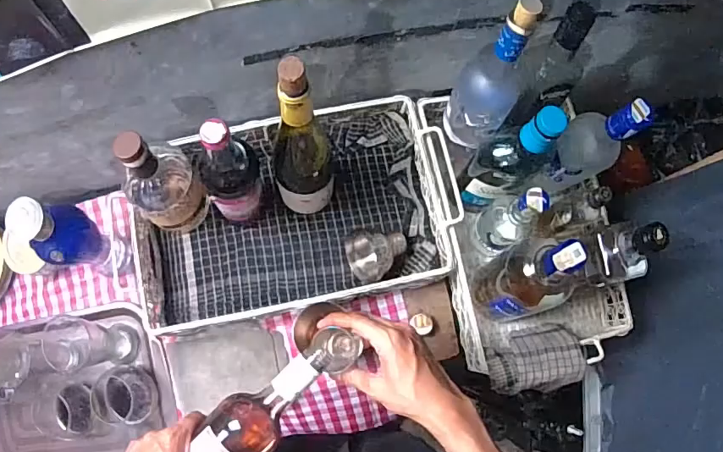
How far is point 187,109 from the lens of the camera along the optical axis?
2.106 feet

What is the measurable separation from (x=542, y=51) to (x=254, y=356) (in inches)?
21.67

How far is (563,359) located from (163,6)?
0.621 metres

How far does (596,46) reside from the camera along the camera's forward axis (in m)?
0.696

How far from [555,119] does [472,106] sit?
5.07 inches

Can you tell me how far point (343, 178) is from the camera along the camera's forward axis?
757mm

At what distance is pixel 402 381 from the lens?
1.553ft

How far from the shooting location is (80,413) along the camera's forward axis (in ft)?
2.221

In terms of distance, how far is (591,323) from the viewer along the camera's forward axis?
29.11 inches

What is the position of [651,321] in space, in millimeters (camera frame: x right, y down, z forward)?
(462, 143, 725)

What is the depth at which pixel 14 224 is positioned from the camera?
1.673ft

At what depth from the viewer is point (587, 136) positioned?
0.556 metres

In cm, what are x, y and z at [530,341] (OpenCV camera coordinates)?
(22.7, 15.0, 65.8)

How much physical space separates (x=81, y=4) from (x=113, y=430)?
606mm

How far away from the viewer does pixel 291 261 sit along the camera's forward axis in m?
0.728

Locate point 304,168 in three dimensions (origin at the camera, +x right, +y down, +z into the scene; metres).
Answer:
(-0.064, -0.066, 0.585)
